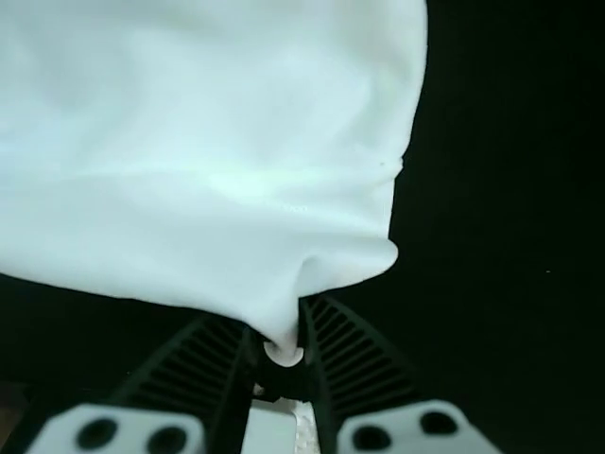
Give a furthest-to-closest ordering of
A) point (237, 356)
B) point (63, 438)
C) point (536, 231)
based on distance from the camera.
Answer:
point (536, 231), point (237, 356), point (63, 438)

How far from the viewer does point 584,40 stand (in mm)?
125

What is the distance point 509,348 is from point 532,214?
0.075 meters

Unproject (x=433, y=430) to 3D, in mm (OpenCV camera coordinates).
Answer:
(25, 38, 78)

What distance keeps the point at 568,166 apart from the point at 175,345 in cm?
13.8

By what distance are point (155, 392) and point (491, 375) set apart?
0.181 meters

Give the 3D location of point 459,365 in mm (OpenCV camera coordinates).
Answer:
(79, 71, 210)

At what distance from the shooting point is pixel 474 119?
14.2 cm

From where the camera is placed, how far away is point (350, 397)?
0.086 metres

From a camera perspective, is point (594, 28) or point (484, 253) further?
point (484, 253)

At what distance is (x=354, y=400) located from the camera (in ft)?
0.280

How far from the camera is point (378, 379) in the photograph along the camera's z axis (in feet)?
0.297

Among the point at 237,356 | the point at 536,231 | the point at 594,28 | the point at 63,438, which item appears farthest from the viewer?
the point at 536,231

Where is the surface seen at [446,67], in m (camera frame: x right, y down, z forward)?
(0.046, -0.047, 0.132)

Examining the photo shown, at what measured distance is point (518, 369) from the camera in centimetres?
20.8

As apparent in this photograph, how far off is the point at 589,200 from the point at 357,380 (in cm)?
11.9

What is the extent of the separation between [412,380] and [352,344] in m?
0.016

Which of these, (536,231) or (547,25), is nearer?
(547,25)

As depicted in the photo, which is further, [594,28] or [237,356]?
[594,28]

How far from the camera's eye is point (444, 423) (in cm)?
7.9

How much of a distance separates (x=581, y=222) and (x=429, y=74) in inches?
3.30

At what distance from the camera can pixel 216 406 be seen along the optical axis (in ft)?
0.279

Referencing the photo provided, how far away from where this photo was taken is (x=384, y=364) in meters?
0.094
